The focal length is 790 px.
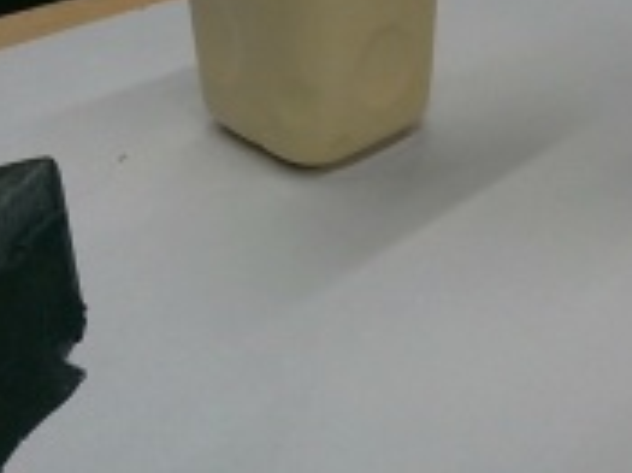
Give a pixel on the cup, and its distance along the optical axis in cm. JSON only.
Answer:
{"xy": [312, 1], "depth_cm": 27.7}

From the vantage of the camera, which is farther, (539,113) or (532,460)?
(539,113)

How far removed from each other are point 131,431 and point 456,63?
0.27 metres

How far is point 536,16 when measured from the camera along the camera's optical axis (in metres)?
0.47

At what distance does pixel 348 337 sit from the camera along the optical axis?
249mm

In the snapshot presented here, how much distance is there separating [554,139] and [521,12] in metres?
0.16

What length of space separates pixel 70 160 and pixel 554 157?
0.21 meters

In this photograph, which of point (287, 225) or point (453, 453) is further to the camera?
point (287, 225)

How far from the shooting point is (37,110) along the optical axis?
1.256 feet

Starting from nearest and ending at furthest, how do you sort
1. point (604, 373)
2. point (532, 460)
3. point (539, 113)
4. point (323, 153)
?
point (532, 460) < point (604, 373) < point (323, 153) < point (539, 113)

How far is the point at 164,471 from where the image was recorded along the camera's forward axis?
21.2 cm

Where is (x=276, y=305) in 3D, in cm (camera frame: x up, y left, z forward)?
(-2.3, 1.2, 26.3)

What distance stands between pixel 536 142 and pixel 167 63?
0.655 feet

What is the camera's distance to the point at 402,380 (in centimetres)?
23.3

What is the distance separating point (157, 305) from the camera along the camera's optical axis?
10.47 inches

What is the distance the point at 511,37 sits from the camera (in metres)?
0.44

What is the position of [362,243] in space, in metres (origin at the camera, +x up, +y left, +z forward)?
(-0.003, -0.018, 0.289)

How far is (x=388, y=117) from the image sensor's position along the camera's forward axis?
328mm
